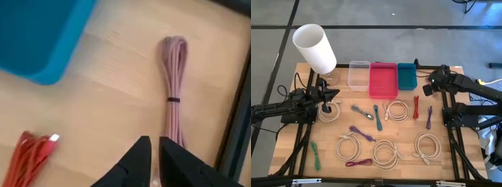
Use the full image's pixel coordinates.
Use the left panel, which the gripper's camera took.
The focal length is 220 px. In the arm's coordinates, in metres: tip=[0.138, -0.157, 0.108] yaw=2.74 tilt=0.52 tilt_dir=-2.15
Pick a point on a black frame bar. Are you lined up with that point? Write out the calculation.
Black frame bar: pixel (250, 98)
Spot straight below the gripper: (132, 142)
Error right in the picture: about 0.129 m
Error up in the picture: about 0.049 m
Picture right, in the arm's axes = (cos(yaw), sin(yaw)) = (cos(2.74), sin(2.74)) = (-0.920, 0.391)
Picture up, in the arm's axes = (-sin(yaw), cos(yaw)) = (-0.391, -0.920)
Move = error right * picture right + error up * picture up = 0.129 * (-0.920, 0.391) + 0.049 * (-0.391, -0.920) = (-0.138, 0.005) m
New position = tip + move = (0.138, -0.157) + (-0.138, 0.005) = (0.000, -0.152) m
Length of the move = sqrt((-0.138)^2 + 0.005^2) = 0.138 m
Lined up (within 0.02 m)? 0.138 >= 0.02, so no
